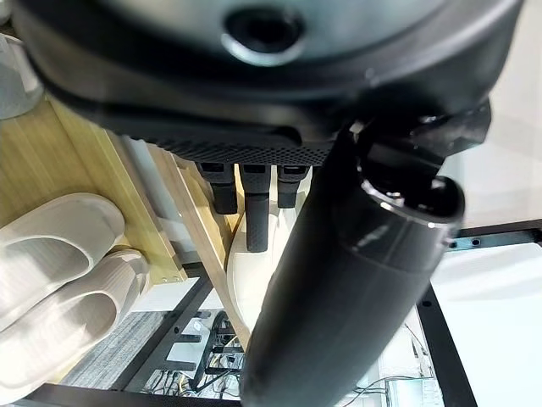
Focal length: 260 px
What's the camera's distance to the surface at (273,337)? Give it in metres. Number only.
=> 0.071
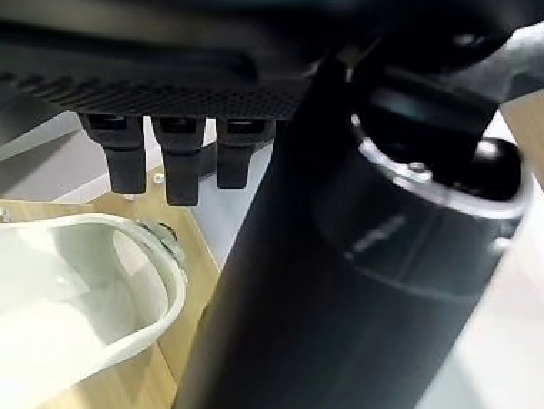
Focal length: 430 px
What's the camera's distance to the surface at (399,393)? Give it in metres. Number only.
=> 0.064
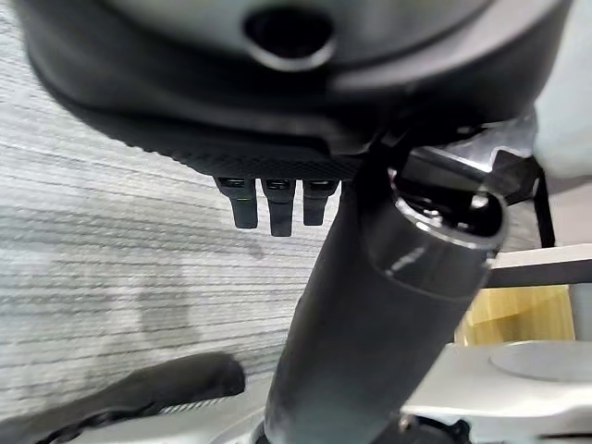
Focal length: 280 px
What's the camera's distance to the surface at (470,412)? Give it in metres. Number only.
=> 0.116
